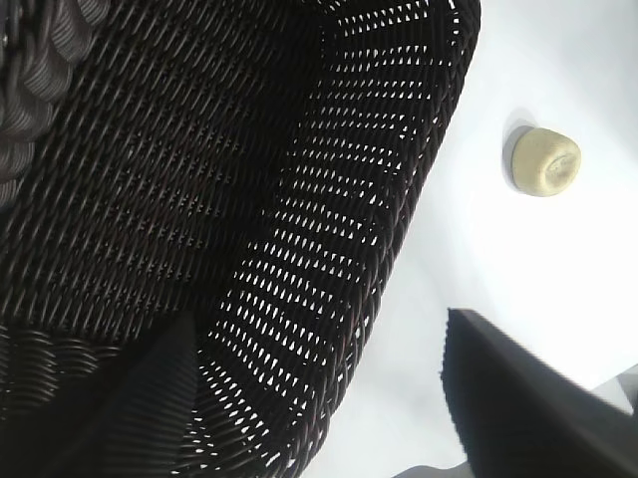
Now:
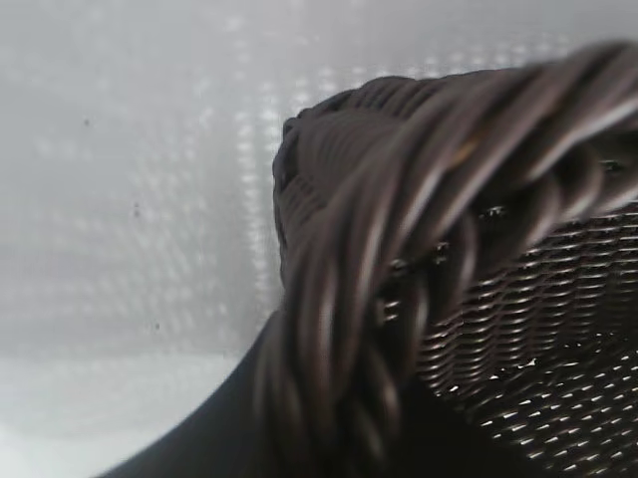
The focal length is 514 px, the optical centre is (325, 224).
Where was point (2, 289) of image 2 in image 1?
out of view
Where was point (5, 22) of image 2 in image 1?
out of view
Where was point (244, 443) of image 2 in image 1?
on the gripper
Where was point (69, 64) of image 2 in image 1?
out of view
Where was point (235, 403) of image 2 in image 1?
on the gripper
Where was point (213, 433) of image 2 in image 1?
on the gripper
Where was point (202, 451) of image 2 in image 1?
on the gripper
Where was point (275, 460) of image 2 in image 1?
on the gripper
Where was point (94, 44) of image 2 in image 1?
out of view
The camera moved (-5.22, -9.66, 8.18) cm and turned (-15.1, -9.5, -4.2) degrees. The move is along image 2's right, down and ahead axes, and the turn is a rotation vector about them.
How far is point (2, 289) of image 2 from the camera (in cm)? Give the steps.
Match in image 1: out of view, so can't triangulate
Depth by eye ~ 17.5 cm
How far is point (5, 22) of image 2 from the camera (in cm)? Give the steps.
Match in image 1: out of view, so can't triangulate
Depth by eye ~ 14.8 cm
